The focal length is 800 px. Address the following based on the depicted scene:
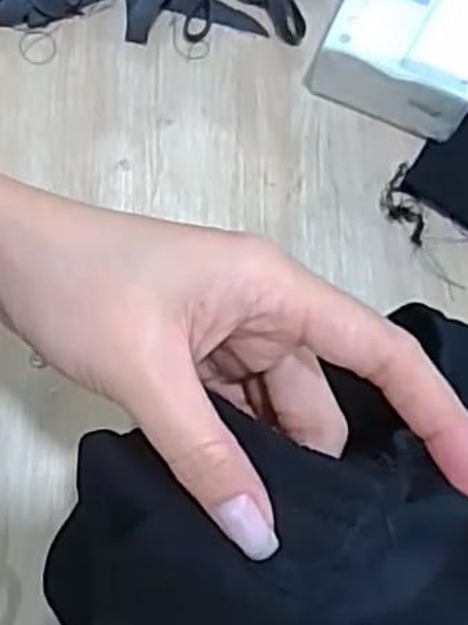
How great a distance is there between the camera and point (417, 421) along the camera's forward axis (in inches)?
8.88

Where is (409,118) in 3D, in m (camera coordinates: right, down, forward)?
(0.100, -0.115, 0.485)

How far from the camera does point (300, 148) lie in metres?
0.487

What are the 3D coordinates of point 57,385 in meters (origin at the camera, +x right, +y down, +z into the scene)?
(-0.101, 0.041, 0.448)

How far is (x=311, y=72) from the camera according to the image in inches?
19.43

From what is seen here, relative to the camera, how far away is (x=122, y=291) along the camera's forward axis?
0.713 feet

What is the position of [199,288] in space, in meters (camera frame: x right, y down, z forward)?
(-0.010, -0.007, 0.220)

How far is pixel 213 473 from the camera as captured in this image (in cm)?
21.8

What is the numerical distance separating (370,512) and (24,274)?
11.5 cm

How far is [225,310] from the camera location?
8.74 inches

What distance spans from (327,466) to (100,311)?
0.248 ft

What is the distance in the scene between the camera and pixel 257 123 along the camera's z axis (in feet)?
1.600

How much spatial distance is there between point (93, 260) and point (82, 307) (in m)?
0.014

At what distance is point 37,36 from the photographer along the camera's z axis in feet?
1.609

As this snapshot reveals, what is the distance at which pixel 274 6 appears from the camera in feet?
1.657

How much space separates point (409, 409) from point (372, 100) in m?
0.305
